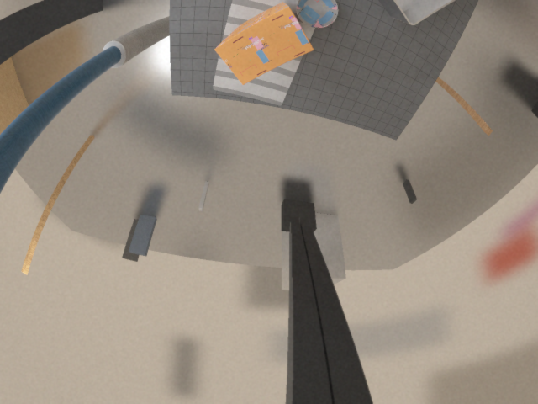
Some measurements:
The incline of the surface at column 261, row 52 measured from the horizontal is 0°.
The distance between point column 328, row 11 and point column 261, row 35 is 282 millimeters.
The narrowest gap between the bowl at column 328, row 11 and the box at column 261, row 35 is 10 millimeters.
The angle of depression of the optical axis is 34°.
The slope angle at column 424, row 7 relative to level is 90°.
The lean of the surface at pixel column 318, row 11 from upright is 90°.
